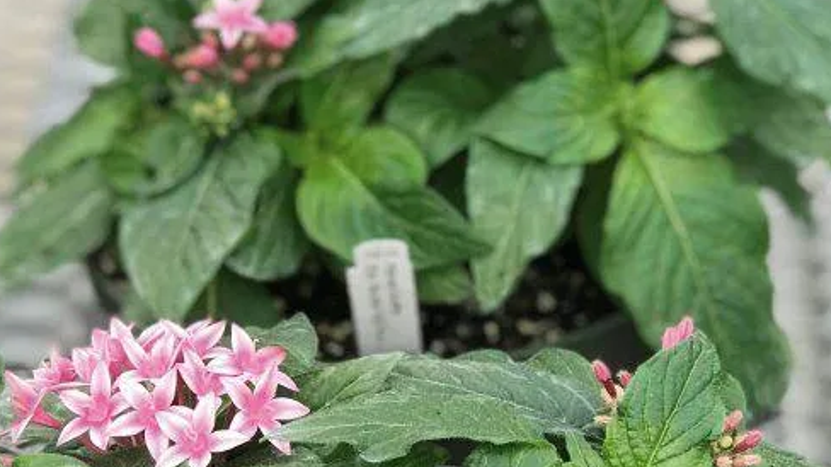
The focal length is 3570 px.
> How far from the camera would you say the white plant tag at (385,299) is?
43.1 inches
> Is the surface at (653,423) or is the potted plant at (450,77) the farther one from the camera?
the potted plant at (450,77)
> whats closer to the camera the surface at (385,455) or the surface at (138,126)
the surface at (385,455)
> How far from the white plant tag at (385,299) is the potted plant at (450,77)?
3.7 inches
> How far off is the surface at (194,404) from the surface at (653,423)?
4.6 inches
